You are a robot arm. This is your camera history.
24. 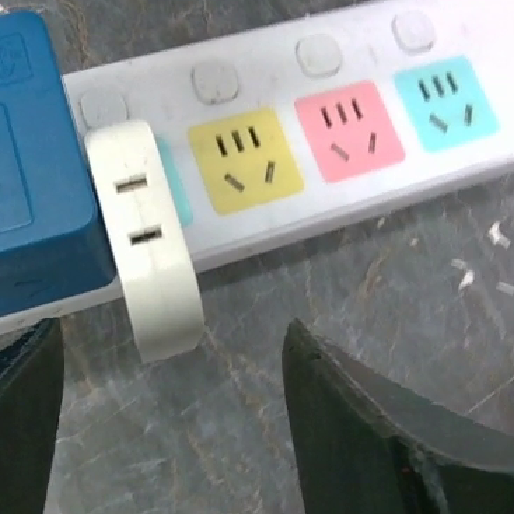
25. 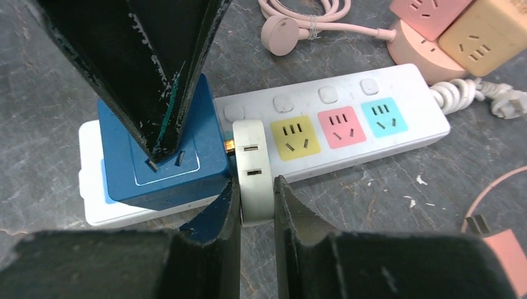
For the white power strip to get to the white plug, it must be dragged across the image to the left.
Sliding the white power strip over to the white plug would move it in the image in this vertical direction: down.
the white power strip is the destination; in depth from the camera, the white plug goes farther
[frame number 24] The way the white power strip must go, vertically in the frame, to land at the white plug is down.
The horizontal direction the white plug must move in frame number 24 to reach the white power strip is right.
